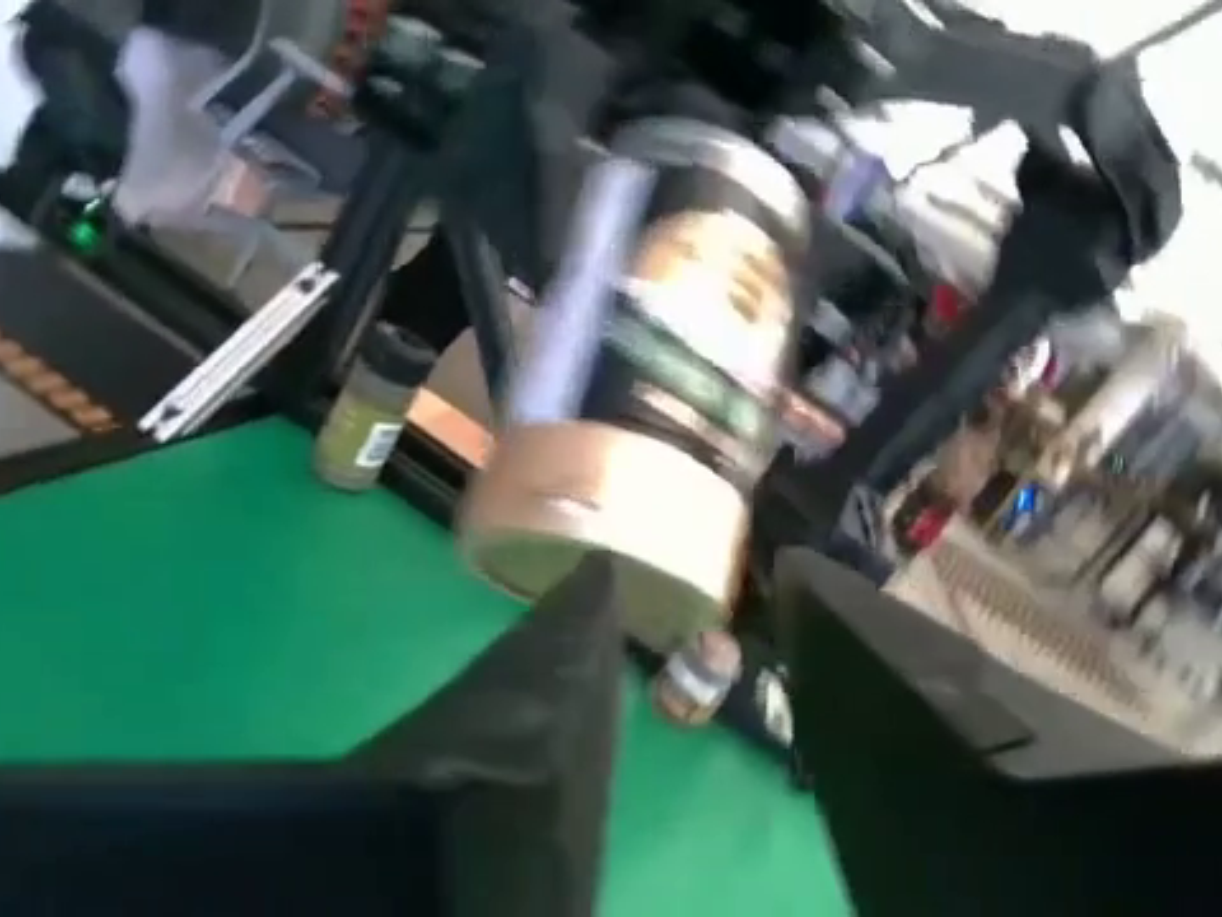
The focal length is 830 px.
narrower than 0.02 m, the spice jar at pixel 360,434?
A. Yes
B. No
B.
Determine the length of the spice jar at pixel 360,434.
A. 0.11 m
B. 0.07 m
A.
How far is the spice jar at pixel 360,434 from me, looking through this camera?
A. 0.52 m
B. 0.25 m
C. 1.08 m
A.
